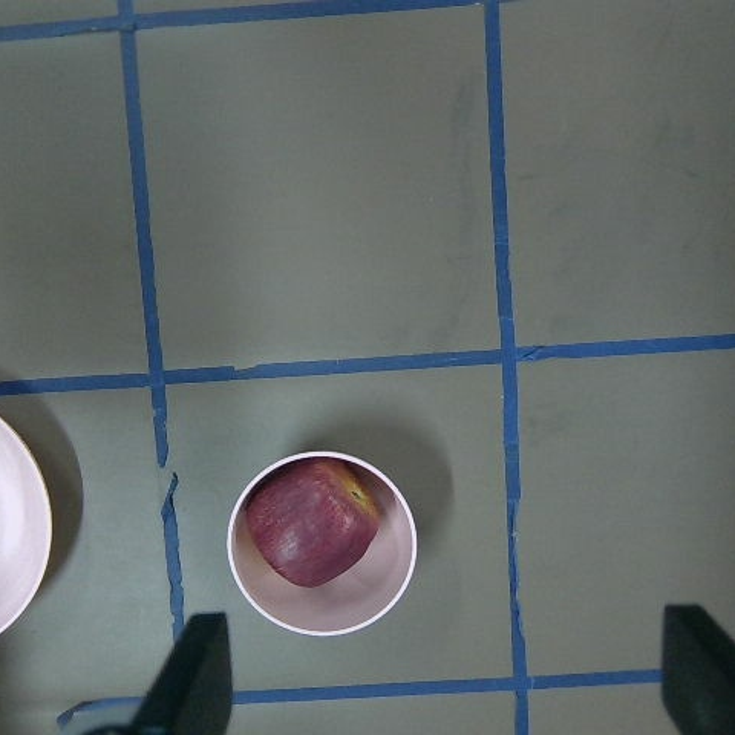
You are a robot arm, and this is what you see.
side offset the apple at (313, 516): 64 mm left
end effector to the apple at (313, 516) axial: 293 mm
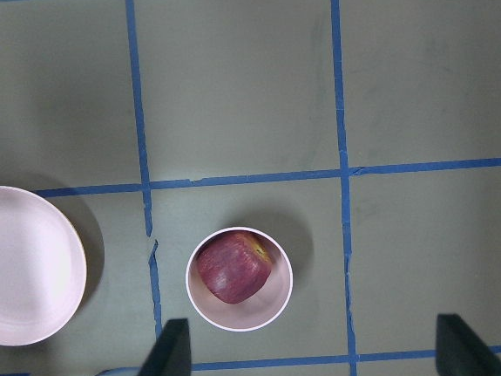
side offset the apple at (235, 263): 66 mm left
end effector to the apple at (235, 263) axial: 297 mm
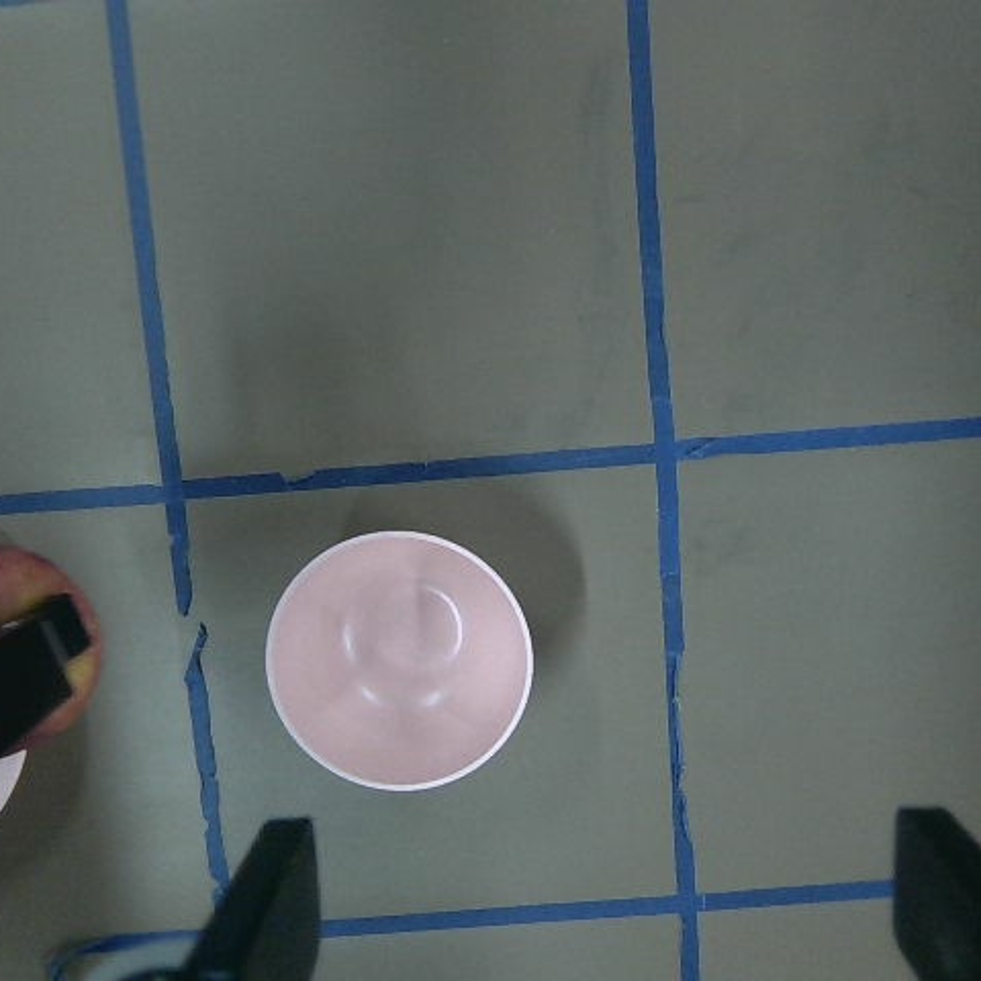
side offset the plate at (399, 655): 79 mm left
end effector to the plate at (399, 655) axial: 308 mm
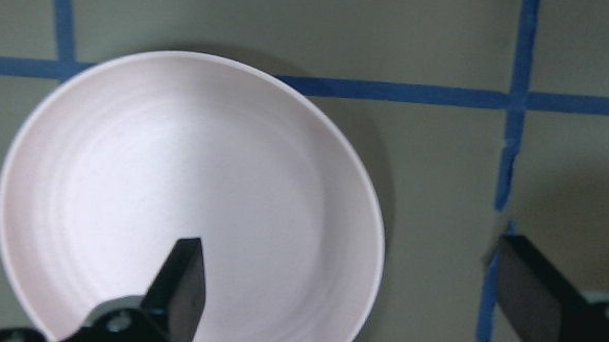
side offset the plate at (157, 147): 97 mm left
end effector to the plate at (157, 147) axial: 102 mm
